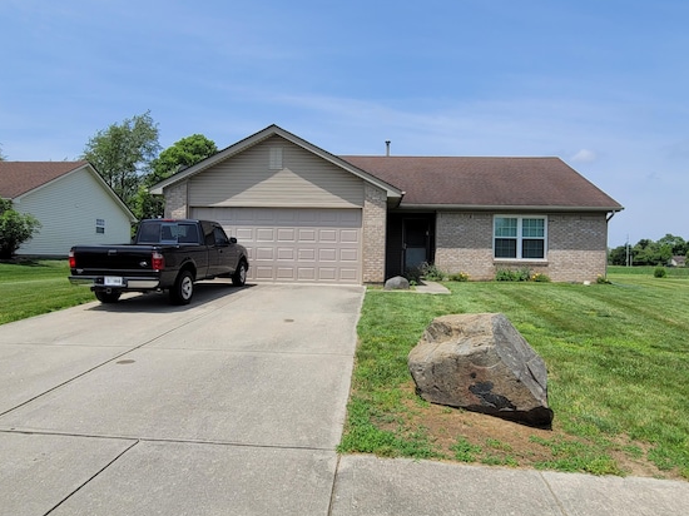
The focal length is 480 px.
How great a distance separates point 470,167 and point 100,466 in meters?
20.5

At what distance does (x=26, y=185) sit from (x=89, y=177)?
5.07 m

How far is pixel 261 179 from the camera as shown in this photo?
1509 cm

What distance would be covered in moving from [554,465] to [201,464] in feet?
8.60

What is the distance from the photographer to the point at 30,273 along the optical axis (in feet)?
62.6

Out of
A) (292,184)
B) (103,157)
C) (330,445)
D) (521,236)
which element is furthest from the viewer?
(103,157)

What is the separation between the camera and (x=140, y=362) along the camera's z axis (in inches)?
240

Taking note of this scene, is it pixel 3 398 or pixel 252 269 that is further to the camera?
pixel 252 269

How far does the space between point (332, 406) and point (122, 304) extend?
24.5 feet

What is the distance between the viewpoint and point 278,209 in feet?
49.6

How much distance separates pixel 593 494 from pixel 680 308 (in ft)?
32.5

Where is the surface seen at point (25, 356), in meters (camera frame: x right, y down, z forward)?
(-4.15, 1.28, 6.33)

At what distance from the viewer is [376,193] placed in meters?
14.8

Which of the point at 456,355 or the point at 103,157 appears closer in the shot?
the point at 456,355

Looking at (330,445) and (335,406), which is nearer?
(330,445)

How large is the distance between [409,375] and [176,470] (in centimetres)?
291

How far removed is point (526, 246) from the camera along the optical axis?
18222 mm

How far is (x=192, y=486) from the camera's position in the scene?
3.20 m

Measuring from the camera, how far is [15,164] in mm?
30152

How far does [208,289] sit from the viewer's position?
13.0m

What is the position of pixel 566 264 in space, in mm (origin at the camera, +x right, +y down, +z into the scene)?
(8332, 260, 17979)

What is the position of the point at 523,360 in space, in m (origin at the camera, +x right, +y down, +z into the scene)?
(1.68, 0.96, 4.49)

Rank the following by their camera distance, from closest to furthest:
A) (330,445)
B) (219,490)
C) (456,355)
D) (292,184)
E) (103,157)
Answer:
(219,490), (330,445), (456,355), (292,184), (103,157)
